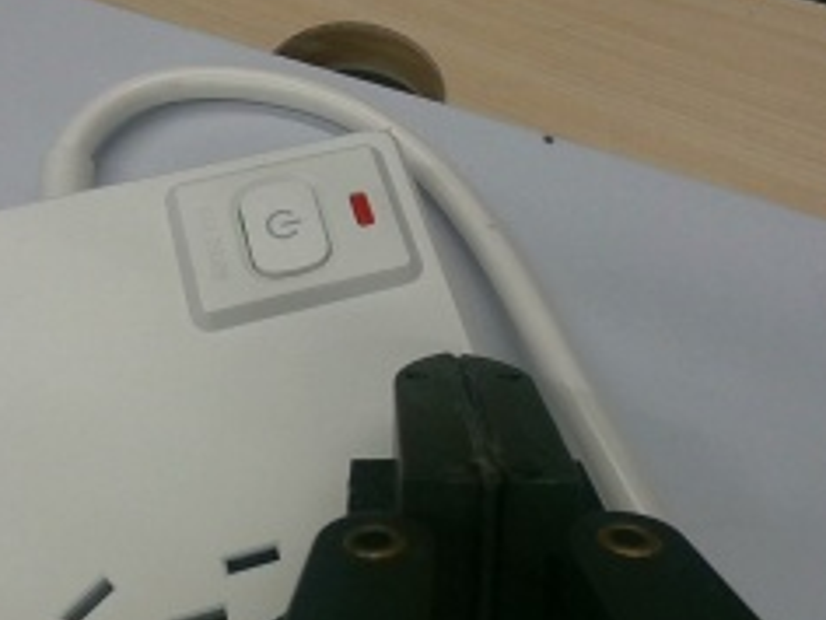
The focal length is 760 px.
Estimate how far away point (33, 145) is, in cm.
16.6
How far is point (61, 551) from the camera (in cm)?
10.9
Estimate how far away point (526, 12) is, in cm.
22.0
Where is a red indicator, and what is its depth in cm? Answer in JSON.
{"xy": [358, 201], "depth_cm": 13.1}
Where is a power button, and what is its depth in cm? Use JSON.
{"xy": [281, 225], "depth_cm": 12.8}
